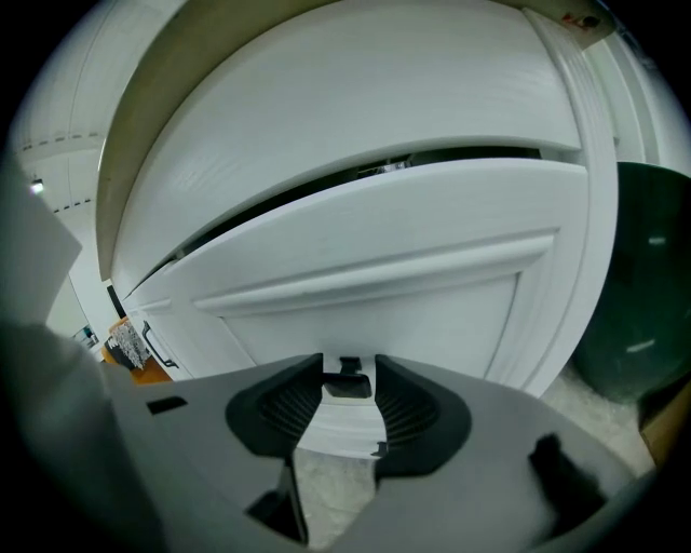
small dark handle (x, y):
<349, 388>
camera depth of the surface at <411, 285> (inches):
2.8
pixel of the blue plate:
not in the image
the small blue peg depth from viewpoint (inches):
not in the image
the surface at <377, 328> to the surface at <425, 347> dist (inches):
1.5
